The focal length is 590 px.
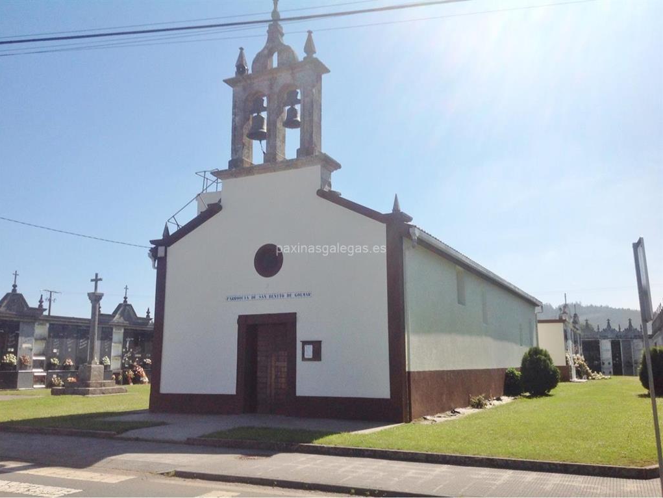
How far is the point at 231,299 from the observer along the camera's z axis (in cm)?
1684

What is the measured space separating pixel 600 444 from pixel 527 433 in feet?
5.57

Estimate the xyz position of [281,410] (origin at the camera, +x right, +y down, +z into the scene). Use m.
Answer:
(-1.35, 4.37, 15.91)

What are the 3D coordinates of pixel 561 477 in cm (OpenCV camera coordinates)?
(316, 314, 810)

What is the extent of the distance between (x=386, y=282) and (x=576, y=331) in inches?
1430

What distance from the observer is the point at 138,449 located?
1090 cm

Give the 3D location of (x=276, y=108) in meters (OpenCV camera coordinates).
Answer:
(-1.66, -4.20, 17.64)

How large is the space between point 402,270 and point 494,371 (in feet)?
31.7

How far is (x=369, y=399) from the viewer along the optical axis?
47.0ft

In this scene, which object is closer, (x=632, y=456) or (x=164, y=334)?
(x=632, y=456)

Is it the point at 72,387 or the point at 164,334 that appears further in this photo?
the point at 72,387

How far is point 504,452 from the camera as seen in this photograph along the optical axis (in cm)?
923

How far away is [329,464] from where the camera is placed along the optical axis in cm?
920

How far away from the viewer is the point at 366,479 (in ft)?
26.7

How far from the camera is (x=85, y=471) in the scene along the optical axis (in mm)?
9068

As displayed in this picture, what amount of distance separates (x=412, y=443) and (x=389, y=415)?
12.3 feet

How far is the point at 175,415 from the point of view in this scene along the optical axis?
637 inches

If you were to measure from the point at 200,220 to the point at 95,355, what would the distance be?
40.9 feet

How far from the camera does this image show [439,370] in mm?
16580

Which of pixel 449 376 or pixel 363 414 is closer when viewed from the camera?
pixel 363 414

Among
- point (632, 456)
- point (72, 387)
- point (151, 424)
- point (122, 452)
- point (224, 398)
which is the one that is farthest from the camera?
point (72, 387)

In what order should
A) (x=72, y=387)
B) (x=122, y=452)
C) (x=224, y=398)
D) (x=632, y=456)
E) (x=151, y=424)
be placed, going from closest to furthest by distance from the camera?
(x=632, y=456) < (x=122, y=452) < (x=151, y=424) < (x=224, y=398) < (x=72, y=387)

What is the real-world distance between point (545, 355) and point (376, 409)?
39.1ft
